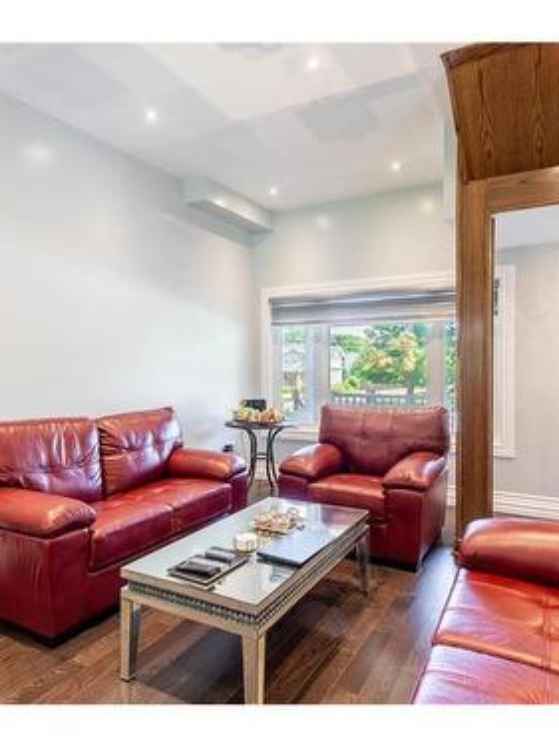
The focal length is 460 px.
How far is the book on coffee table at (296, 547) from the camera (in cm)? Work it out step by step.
Endpoints: (265, 560), (331, 531)
Real span: about 29.8 cm
Span in the image = sqrt((331 - 265)^2 + (560 - 531)^2) = 72 px
Depth = focal length * real span / span in the image = 460 * 29.8 / 72 = 190.4 cm
